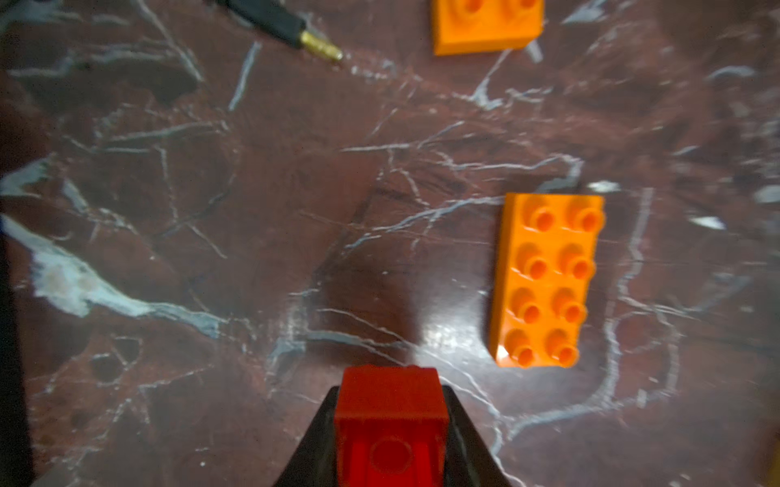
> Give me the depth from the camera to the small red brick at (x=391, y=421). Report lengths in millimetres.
Around 72 millimetres
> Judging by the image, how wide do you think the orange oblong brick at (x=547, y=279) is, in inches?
Around 1.4 inches
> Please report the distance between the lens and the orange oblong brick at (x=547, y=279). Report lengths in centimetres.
Around 10.1 centimetres
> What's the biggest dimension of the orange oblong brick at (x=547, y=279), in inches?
Around 2.4 inches
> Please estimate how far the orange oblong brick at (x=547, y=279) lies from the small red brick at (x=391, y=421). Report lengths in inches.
Around 2.8 inches
